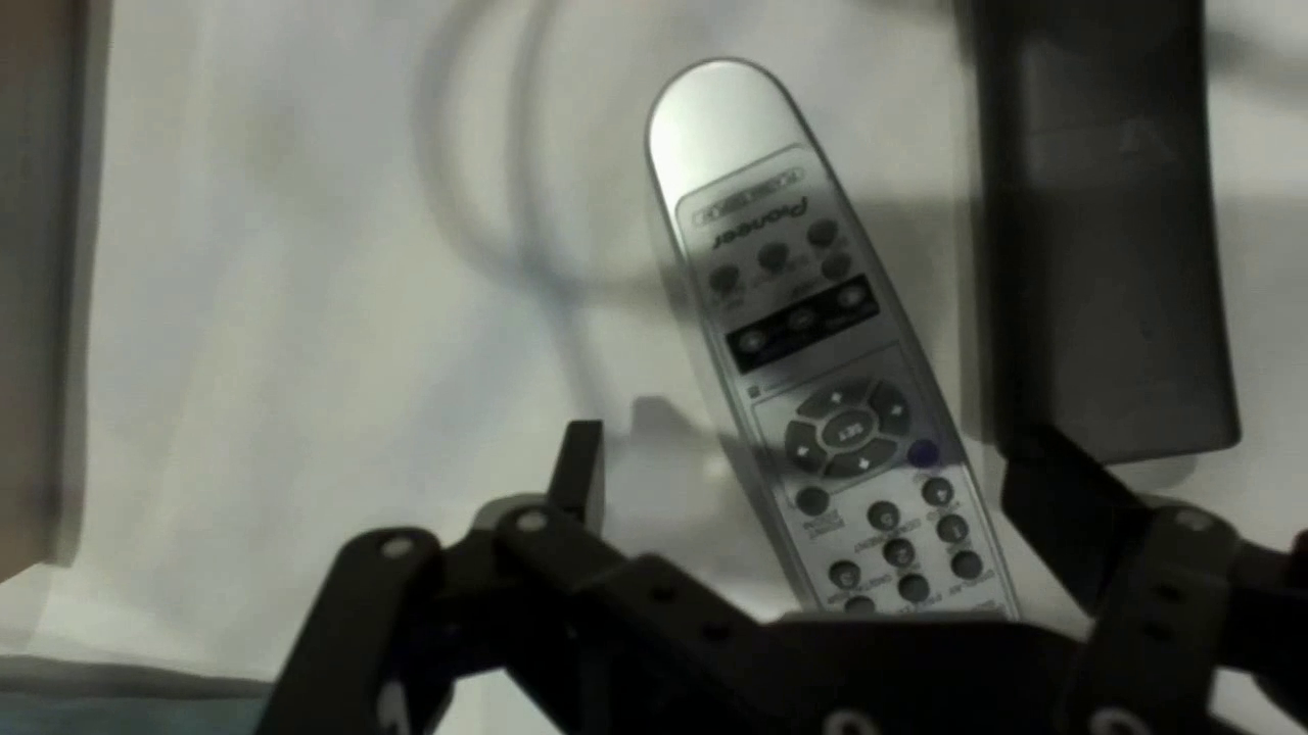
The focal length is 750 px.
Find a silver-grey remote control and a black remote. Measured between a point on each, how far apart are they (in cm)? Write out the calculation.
Silver-grey remote control: at (860, 483), depth ≈ 18.5 cm
Black remote: at (1096, 258), depth ≈ 17.1 cm
Difference across the image ≈ 7.3 cm
Depth difference = 18.5 - 17.1 = 1.4 cm
Straight-line distance = √(difference across the image² + depth difference²) = √(7.3² + 1.4²) = 7.4 cm
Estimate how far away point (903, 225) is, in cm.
18.9
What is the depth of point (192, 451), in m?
0.194
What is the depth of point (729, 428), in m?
0.194
